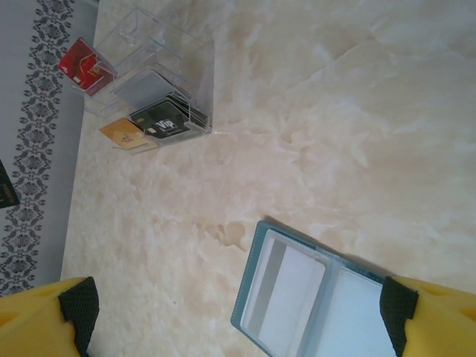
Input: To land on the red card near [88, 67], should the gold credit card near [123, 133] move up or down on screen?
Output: up
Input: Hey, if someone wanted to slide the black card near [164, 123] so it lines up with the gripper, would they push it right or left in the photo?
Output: right
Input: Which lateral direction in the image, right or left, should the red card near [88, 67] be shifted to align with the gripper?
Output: right
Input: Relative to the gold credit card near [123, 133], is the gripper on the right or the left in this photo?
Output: right
